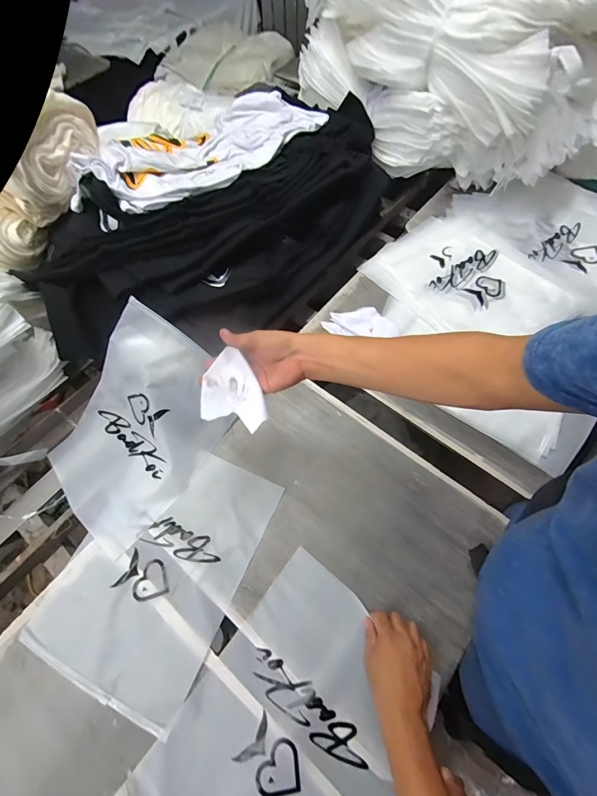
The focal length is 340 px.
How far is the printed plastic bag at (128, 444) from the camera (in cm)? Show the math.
Opposite edges: (201, 347), (79, 521)
Real span ≈ 37.5 cm
Span in the image = √((201 - 79)² + (521 - 347)²) = 213 px
Depth = focal length · real span / span in the image = 340 · 37.5 / 213 = 59.9 cm
